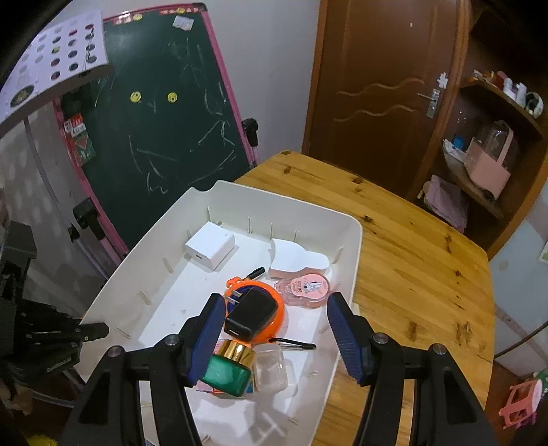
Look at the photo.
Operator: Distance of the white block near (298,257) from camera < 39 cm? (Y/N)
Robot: Y.
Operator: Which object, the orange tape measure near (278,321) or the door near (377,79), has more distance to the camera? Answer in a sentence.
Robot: The door is further.
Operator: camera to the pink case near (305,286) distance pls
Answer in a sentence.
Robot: It's roughly 27.0 cm from the lens.
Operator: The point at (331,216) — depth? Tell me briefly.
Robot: Roughly 27.0 cm from the viewpoint.
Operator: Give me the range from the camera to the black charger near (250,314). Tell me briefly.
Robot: About 18.9 cm from the camera.
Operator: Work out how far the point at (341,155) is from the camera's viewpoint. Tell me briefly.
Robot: Around 137.7 cm.
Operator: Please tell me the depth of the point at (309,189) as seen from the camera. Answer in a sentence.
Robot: Its depth is about 44.5 cm.
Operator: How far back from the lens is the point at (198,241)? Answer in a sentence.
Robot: The camera is 29.1 cm from the point at (198,241).
